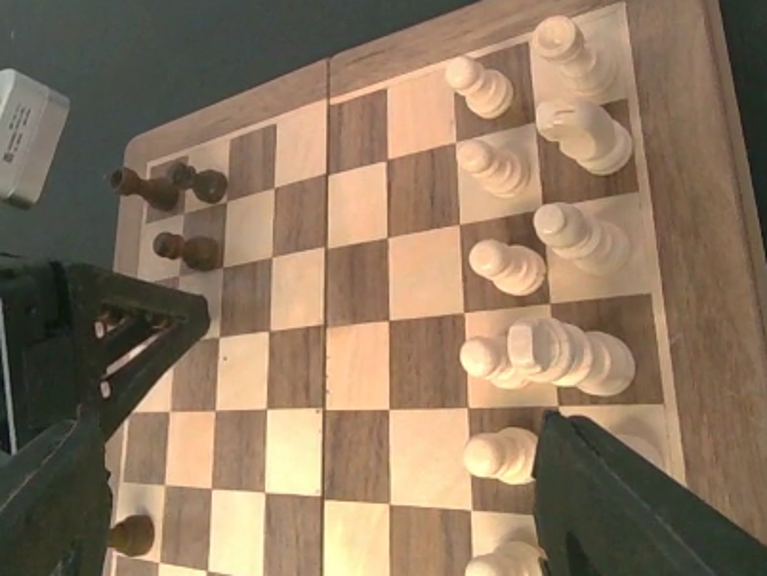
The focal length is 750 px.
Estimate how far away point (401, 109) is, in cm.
28.7
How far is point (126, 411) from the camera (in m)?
0.266
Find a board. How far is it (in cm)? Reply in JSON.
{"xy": [300, 481], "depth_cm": 27.3}
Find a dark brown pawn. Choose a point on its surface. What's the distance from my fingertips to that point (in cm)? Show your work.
Where the fingertips would meet: at (321, 458), depth ≈ 9.6 cm
Dark brown pawn: at (199, 252), depth ≈ 33.2 cm
Ahead = object depth - fingertip depth = 33.2 - 9.6 = 23.6 cm
Right of the fingertips ≈ -4.7 cm
Down from the fingertips ≈ -0.9 cm
Distance = √(ahead² + right² + down²) = √(23.6² + (-4.7)² + (-0.9)²) = 24.1 cm
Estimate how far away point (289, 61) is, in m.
0.375
